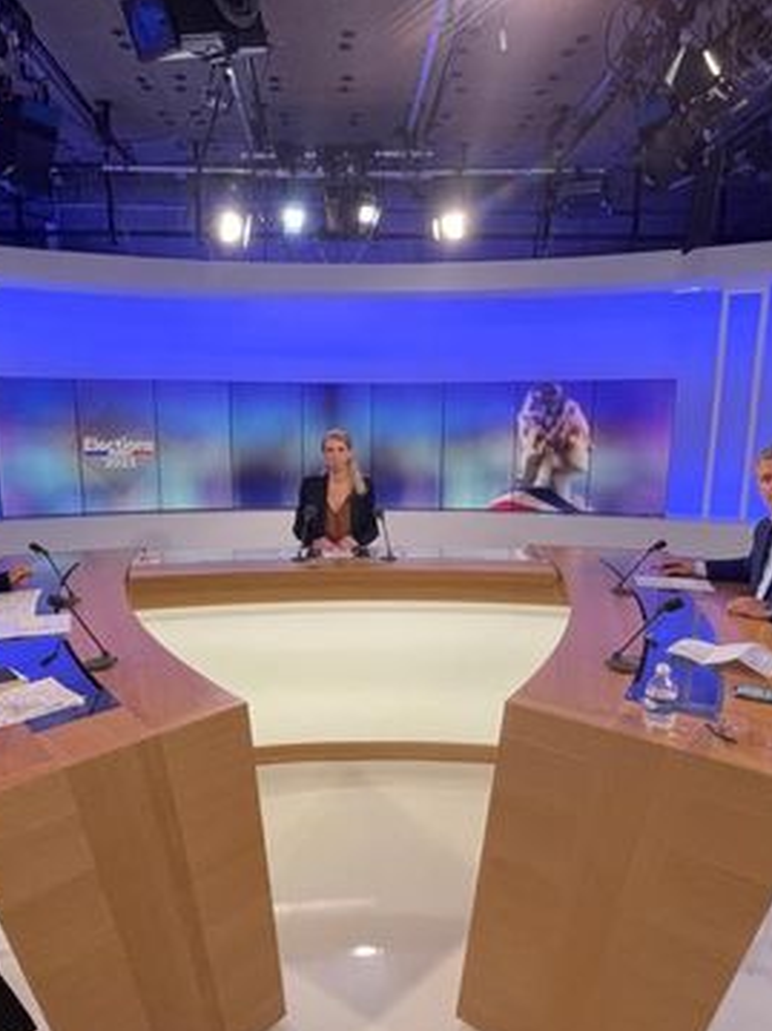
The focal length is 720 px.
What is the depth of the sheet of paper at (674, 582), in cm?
310.7
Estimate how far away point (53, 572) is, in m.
2.784
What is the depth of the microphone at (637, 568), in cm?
323.0
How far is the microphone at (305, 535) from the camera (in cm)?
407.0
